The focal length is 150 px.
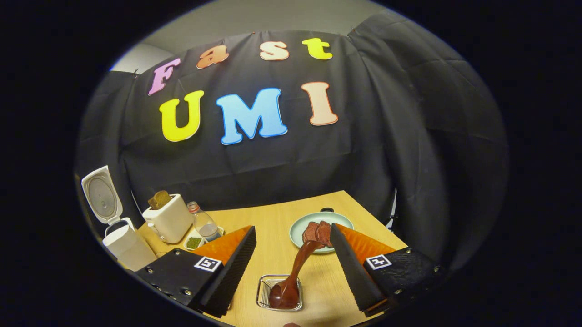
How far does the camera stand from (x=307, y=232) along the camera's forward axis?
0.41 m

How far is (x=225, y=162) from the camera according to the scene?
28.43 inches

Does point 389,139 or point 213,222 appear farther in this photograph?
point 389,139

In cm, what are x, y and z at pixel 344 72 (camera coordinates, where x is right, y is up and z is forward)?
(34.3, 69.1, 72.8)

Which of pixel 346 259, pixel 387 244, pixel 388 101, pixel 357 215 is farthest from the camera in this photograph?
pixel 388 101

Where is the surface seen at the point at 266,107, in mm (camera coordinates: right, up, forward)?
(-136, 350, 713)

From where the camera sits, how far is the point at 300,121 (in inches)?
29.47

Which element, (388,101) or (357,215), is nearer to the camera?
(357,215)

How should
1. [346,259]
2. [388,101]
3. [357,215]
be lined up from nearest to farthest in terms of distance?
1. [346,259]
2. [357,215]
3. [388,101]

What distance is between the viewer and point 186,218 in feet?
1.61

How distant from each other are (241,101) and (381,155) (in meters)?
0.83

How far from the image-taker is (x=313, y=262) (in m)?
0.30

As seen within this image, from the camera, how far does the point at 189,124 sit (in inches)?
25.33

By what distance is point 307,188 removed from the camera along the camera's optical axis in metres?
0.80

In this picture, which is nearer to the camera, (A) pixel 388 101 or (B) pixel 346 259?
(B) pixel 346 259

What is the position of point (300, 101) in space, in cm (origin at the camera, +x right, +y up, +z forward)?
(4.9, 40.2, 73.3)

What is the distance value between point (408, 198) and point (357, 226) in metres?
0.39

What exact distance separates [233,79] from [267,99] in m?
0.27

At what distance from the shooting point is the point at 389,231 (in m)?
0.33

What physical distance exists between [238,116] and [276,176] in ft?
1.36

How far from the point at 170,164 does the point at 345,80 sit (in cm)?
122.7

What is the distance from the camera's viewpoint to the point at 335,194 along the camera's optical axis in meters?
0.65

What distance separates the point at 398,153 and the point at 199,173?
1.06 metres
